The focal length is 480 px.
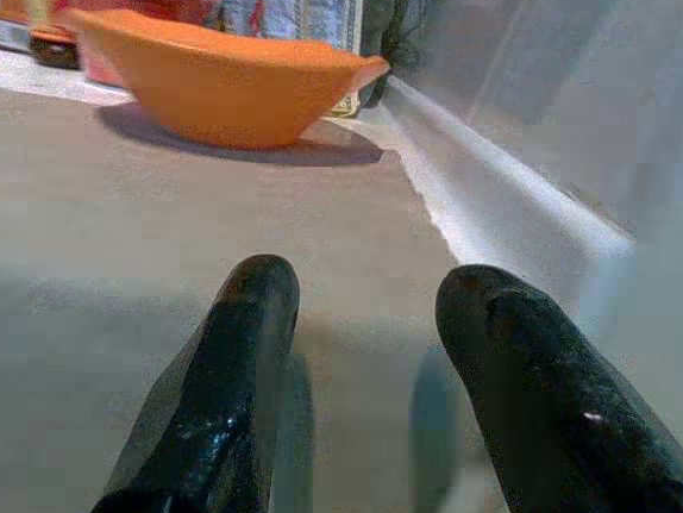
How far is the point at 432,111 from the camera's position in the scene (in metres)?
0.347

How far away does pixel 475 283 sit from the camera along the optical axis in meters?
0.089

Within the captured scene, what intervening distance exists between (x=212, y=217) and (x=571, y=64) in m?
0.141

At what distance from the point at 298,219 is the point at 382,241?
0.035m

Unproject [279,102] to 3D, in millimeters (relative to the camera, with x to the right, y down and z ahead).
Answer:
(-32, -79, 248)

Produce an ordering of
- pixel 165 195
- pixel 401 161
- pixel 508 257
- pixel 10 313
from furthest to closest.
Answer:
pixel 401 161 → pixel 165 195 → pixel 508 257 → pixel 10 313

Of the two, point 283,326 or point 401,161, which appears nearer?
point 283,326

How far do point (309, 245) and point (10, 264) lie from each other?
88 mm

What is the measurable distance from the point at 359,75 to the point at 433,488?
199mm

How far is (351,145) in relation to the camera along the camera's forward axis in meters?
0.346

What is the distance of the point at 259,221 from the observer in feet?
0.595

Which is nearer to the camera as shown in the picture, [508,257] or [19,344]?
[19,344]

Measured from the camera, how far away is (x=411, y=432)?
0.130 m

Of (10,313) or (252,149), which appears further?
(252,149)

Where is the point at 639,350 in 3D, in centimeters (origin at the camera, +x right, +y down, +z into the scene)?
(8.2, 2.6, 13.4)

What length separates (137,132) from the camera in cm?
27.6

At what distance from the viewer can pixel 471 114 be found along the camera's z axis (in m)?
0.277

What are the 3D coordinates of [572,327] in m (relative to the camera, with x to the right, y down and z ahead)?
(0.035, 0.011, 0.073)

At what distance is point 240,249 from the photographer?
0.511ft

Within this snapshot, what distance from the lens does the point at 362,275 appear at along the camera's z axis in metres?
0.154

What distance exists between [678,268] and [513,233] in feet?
0.182

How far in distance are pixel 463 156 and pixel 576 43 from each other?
0.083 meters

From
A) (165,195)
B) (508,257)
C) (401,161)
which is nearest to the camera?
(508,257)
